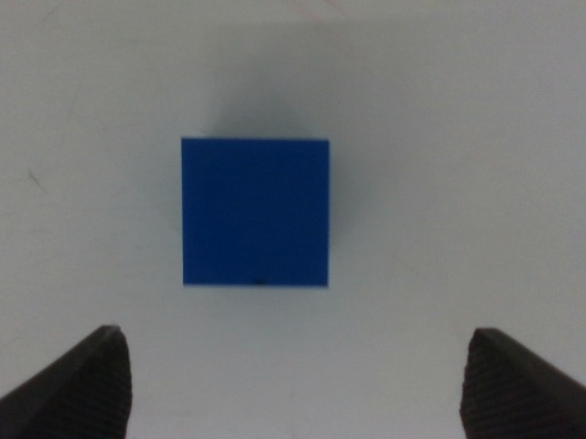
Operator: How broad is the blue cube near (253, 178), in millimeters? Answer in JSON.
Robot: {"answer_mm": 50}
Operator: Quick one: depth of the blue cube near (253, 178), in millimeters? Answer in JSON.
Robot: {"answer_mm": 188}
